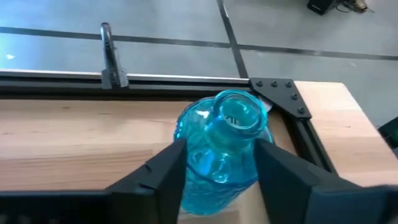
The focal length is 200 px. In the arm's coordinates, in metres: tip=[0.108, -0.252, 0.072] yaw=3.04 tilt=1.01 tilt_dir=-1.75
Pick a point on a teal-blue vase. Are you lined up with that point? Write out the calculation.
Teal-blue vase: pixel (225, 140)
Spot straight below the gripper: (222, 146)
Offset right in the picture: about 0.000 m
Offset up in the picture: about 0.000 m
Picture right, in the arm's axes = (cos(yaw), sin(yaw)) = (cos(3.04), sin(3.04)) = (-0.995, 0.101)
Picture up, in the arm's axes = (-sin(yaw), cos(yaw)) = (-0.101, -0.995)
Move = offset right * picture right + offset up * picture up = 0.000 * (-0.995, 0.101) + 0.000 * (-0.101, -0.995) = (0.000, 0.000) m
New position = tip + move = (0.108, -0.252) + (0.000, 0.000) = (0.108, -0.252) m
Distance to move = sqrt(0.000^2 + 0.000^2) = 0.000 m
Lined up (within 0.02 m)? 0.000 < 0.02, so yes
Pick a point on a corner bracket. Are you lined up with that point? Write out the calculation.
Corner bracket: pixel (283, 93)
Spot straight below the gripper: (222, 146)
Offset right in the picture: about 0.097 m
Offset up in the picture: about 0.113 m
Picture right, in the arm's axes = (cos(yaw), sin(yaw)) = (cos(3.04), sin(3.04)) = (-0.995, 0.101)
Picture up, in the arm's axes = (-sin(yaw), cos(yaw)) = (-0.101, -0.995)
Move = offset right * picture right + offset up * picture up = 0.097 * (-0.995, 0.101) + 0.113 * (-0.101, -0.995) = (-0.108, -0.103) m
New position = tip + move = (0.108, -0.252) + (-0.108, -0.103) = (0.000, -0.355) m
Distance to move = sqrt((-0.108)^2 + (-0.103)^2) = 0.149 m
Lined up (within 0.02 m)? 0.149 >= 0.02, so no
